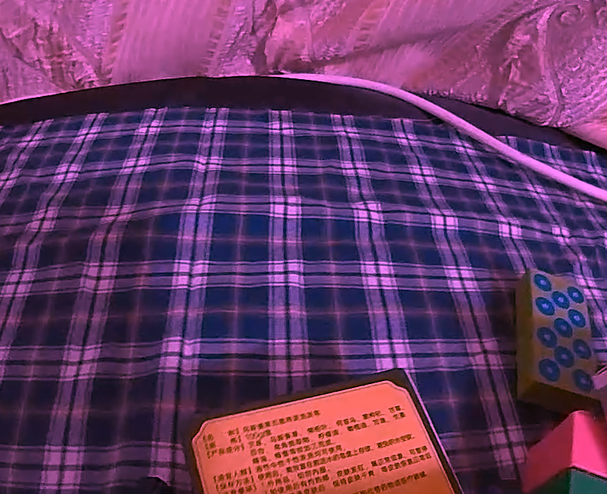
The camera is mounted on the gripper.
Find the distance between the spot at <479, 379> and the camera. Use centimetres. 16.3 centimetres
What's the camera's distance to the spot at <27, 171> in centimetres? 22.9 centimetres
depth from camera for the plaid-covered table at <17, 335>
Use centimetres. 15.5 centimetres
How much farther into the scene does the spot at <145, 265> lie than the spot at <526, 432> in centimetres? 3.7 centimetres
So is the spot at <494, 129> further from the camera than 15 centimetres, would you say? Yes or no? yes
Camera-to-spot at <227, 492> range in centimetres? 9.7 centimetres
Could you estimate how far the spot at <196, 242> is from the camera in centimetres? 19.7 centimetres
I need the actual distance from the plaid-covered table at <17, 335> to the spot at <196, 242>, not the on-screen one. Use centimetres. 8.3 centimetres
